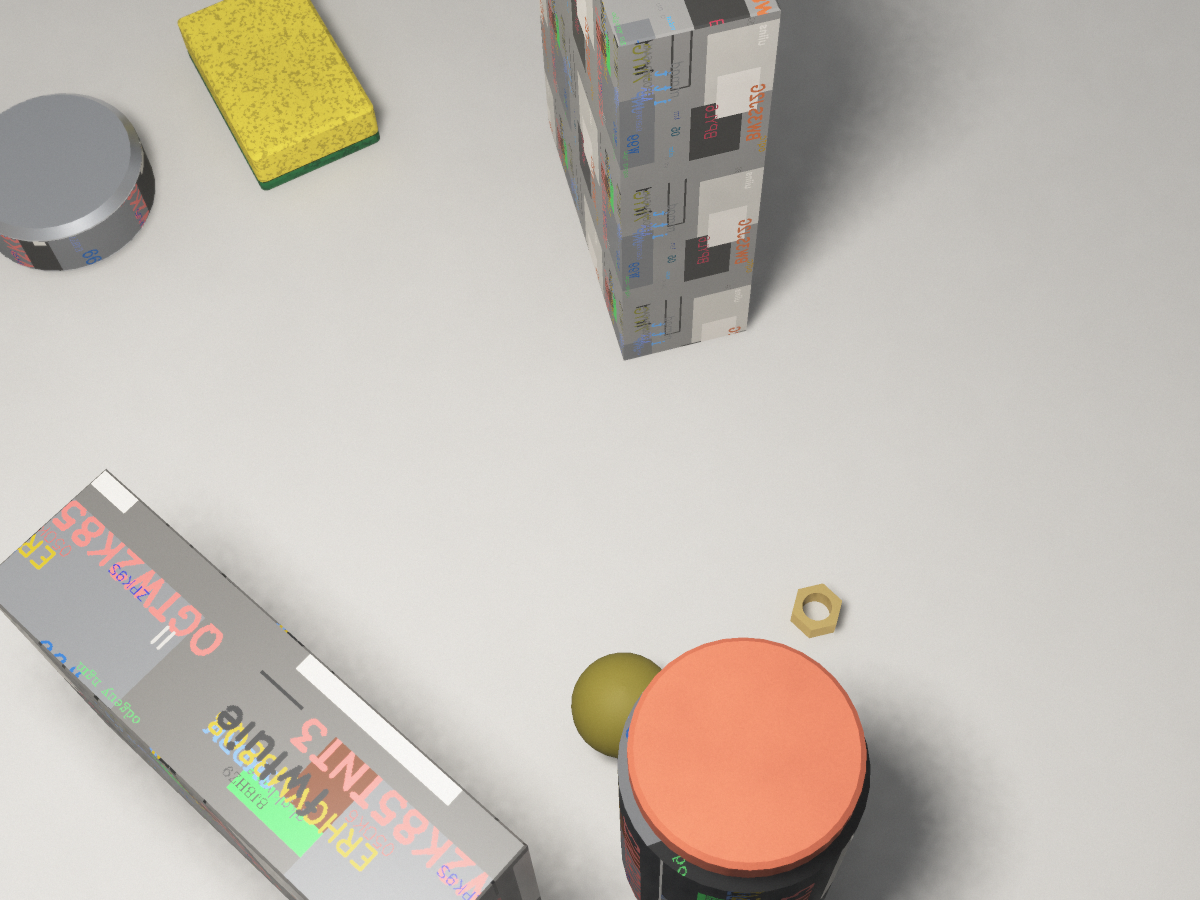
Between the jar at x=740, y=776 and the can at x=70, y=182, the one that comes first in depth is the jar.
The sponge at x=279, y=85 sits 0.836 m from the camera.
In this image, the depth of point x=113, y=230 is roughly 0.810 m.
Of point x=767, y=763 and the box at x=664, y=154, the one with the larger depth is the box at x=664, y=154.
